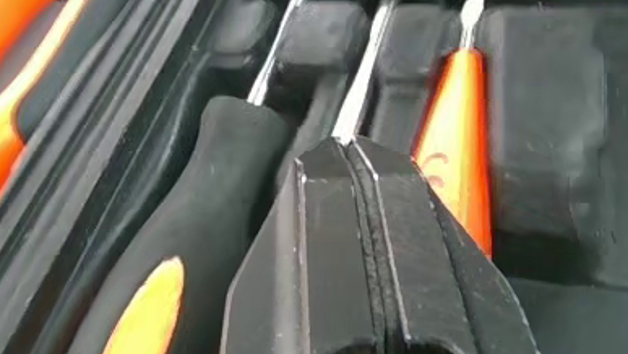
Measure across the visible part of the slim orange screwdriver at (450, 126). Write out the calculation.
Actual span: about 1.1 cm
Edge pixels: (423, 127), (486, 125)
Span in the image = sqrt((486 - 423)^2 + (127 - 125)^2) = 63 px
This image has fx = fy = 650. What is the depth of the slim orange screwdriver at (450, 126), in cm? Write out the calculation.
Distance = focal length * actual span / span in the image = 650 * 1.1 / 63 = 11.3 cm
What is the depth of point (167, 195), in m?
0.117
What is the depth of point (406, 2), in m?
0.147
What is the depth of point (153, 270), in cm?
10.5
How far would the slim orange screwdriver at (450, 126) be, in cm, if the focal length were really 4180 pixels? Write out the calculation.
Distance = focal length * actual span / span in the image = 4180 * 1.1 / 63 = 73.0 cm
